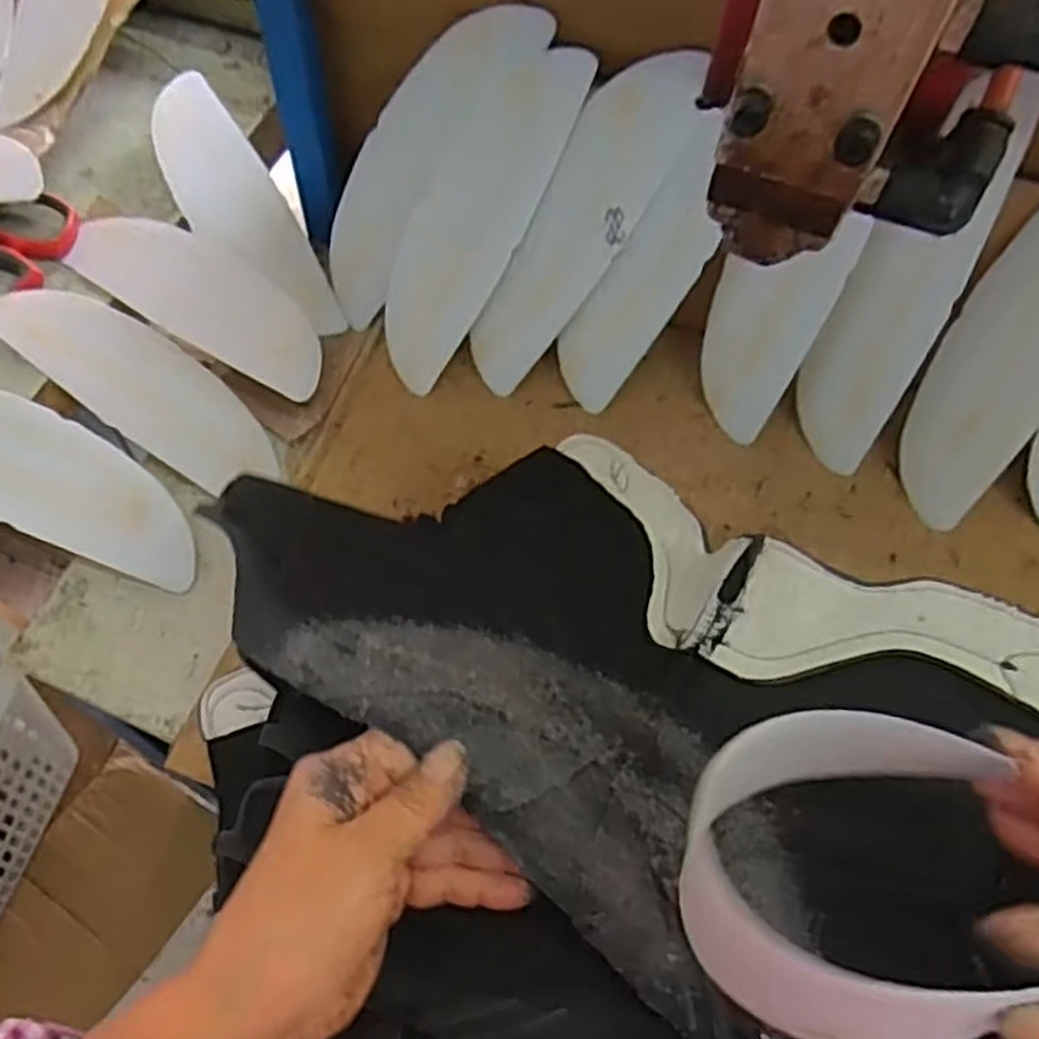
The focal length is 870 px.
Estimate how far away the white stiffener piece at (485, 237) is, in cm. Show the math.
Edge pixels: (582, 48), (404, 384)
True span ≈ 24.1 cm
Span in pixels = √((582 − 404)² + (384 − 48)²) = 380 px
Distance = focal length × true span / span in pixels = 870 × 24.1 / 380 = 55.2 cm
